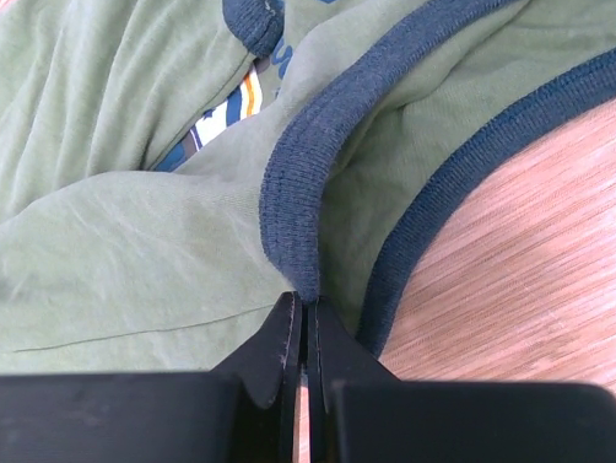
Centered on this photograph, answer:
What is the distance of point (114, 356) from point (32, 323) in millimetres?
57

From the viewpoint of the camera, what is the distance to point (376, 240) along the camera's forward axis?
0.559 feet

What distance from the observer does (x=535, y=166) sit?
155 mm

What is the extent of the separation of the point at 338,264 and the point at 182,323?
0.272 feet

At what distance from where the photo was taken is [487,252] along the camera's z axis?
16.0cm

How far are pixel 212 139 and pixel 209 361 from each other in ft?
0.317

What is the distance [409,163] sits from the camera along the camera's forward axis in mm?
166

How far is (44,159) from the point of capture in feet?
0.871

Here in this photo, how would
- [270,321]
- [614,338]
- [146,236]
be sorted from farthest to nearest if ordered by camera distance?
[146,236] > [614,338] > [270,321]

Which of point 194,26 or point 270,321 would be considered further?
point 194,26

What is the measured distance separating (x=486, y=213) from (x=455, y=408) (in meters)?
0.139

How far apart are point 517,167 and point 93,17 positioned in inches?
8.14

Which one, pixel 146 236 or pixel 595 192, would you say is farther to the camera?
pixel 146 236

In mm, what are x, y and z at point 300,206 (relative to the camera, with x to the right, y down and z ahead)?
(-2, -7, 140)

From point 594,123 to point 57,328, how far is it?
25.3cm

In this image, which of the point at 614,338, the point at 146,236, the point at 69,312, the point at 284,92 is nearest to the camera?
the point at 614,338

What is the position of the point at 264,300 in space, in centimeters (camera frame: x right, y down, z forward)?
(-1.7, 2.8, 19.2)

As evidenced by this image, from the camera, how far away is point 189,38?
0.718ft

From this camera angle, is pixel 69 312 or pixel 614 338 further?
pixel 69 312

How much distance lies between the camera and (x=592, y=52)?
0.470 ft

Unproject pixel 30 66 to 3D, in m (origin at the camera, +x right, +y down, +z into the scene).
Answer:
(-0.158, -0.093, 0.276)

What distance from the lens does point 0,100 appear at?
0.945 feet

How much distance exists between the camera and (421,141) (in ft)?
0.536
